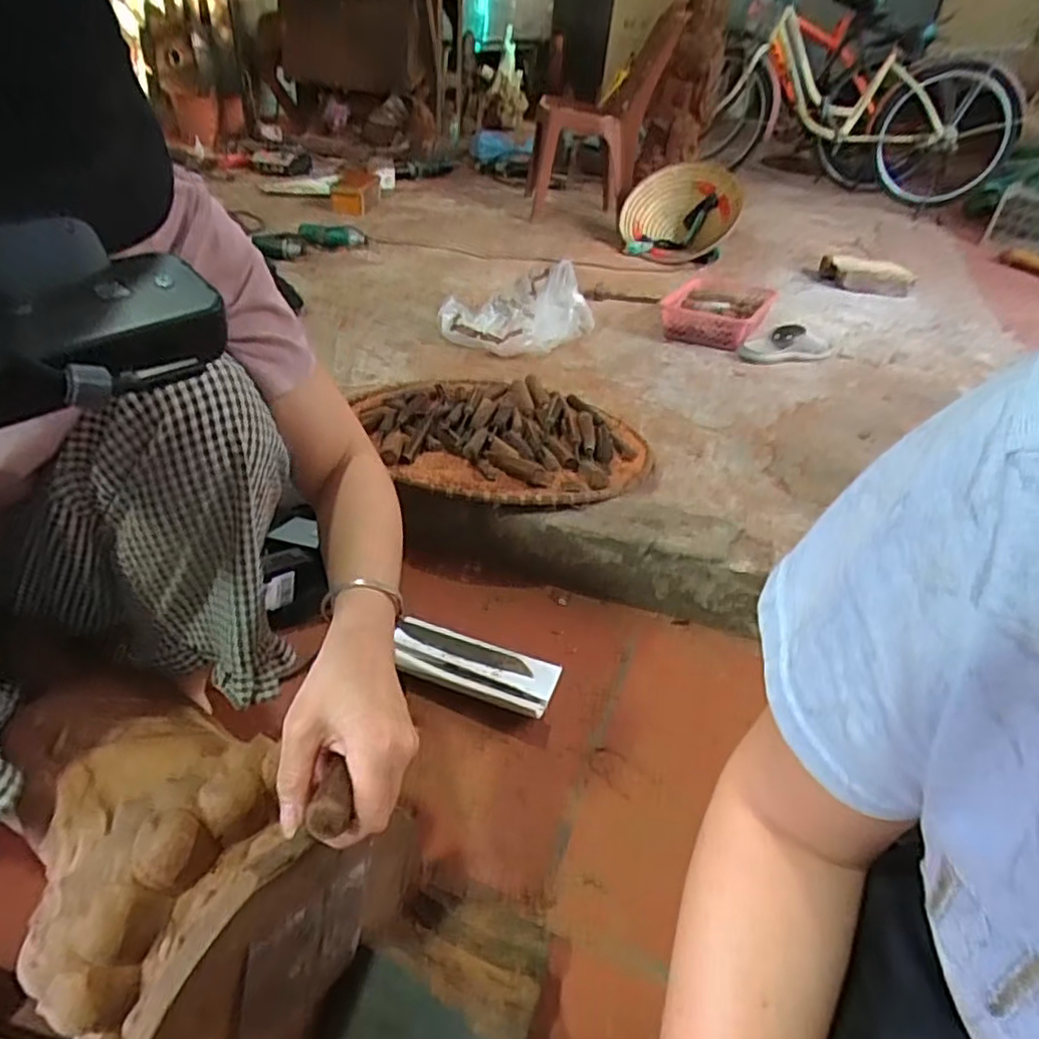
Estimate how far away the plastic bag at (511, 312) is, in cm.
150.2
